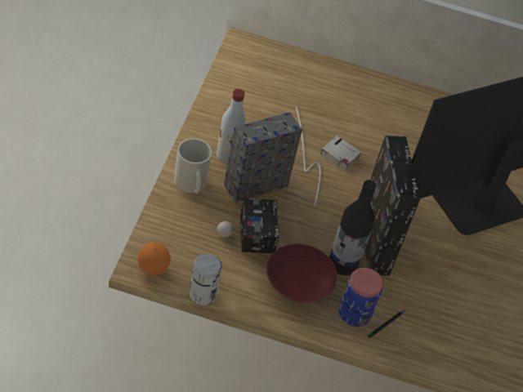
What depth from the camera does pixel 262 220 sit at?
105.17 inches

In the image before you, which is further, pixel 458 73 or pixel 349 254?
pixel 458 73

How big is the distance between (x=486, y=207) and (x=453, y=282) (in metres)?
0.270

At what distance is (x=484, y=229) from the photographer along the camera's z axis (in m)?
2.843

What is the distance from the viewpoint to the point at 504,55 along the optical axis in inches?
119.34

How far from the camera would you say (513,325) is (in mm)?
2659

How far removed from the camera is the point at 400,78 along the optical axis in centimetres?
318.6

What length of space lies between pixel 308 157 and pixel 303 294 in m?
0.459

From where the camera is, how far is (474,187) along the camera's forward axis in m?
2.930

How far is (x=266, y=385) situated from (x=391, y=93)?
93.9 cm

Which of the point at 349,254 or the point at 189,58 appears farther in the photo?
the point at 189,58

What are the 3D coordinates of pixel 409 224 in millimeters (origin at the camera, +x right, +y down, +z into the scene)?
(347, 68, 2549)

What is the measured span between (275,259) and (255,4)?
0.863 m

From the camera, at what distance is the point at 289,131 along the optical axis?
267.1 centimetres

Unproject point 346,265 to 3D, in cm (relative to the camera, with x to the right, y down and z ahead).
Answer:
(20.7, 16.9, 265.0)

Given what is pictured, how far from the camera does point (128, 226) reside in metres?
3.543

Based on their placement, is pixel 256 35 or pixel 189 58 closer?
pixel 256 35

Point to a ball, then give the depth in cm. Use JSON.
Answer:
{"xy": [225, 229], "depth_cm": 267.6}
